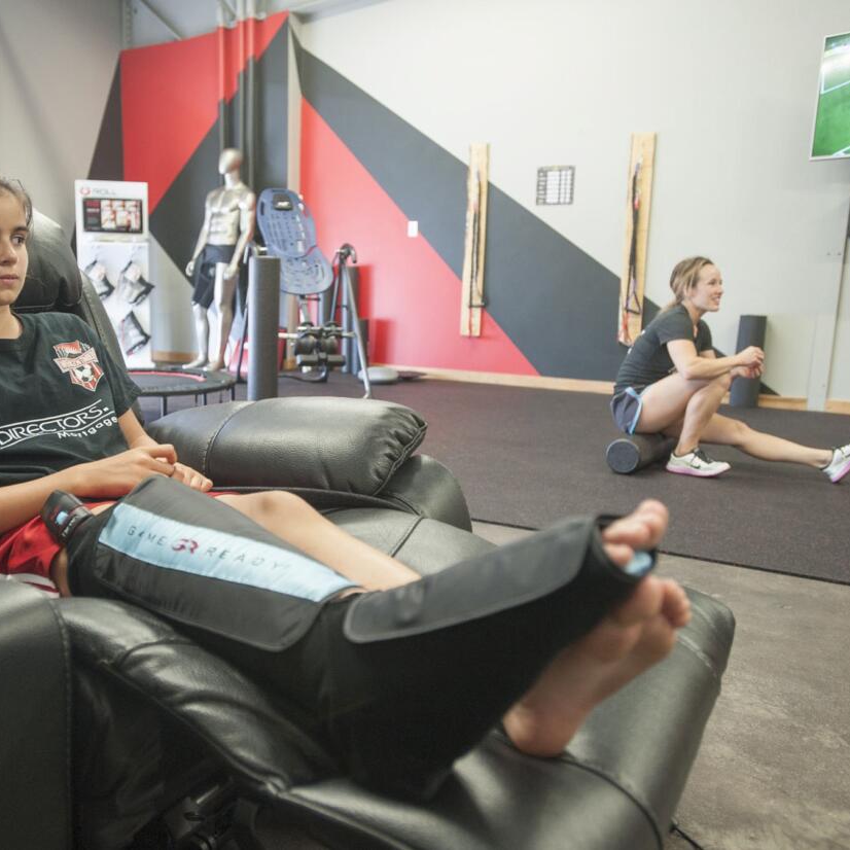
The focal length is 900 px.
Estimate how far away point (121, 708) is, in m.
1.45
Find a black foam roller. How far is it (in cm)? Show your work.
Pixel: (263, 327)
Edge pixels: (258, 400), (266, 257)
Size in the image = √((266 - 258)² + (400 - 257)²) = 143 px
True size ≈ 75.0 cm
Distance = focal length × true size / size in the image = 900 × 75.0 / 143 = 472.0 cm
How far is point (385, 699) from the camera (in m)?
1.23
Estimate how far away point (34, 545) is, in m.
1.86
